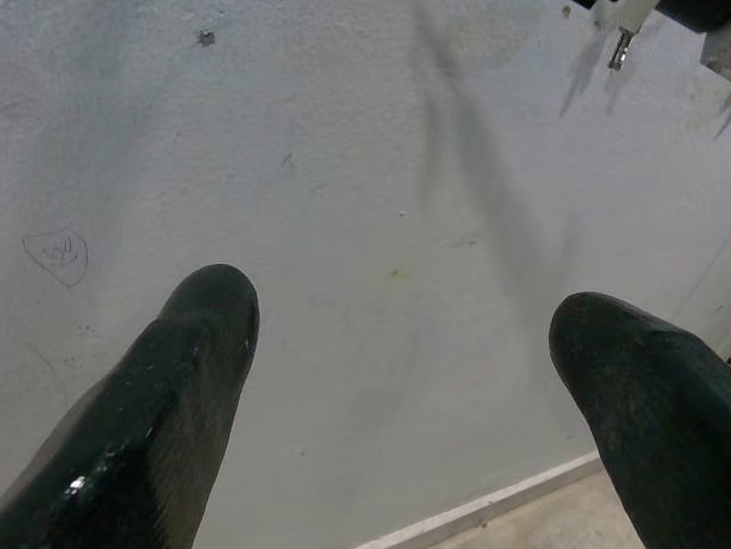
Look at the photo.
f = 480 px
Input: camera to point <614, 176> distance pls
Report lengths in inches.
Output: 17
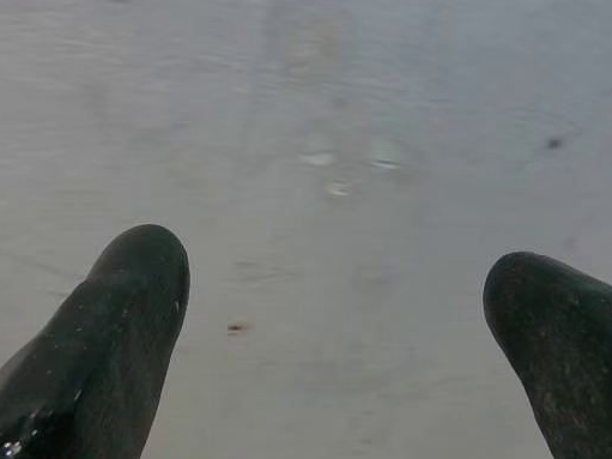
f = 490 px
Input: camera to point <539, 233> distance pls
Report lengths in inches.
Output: 13
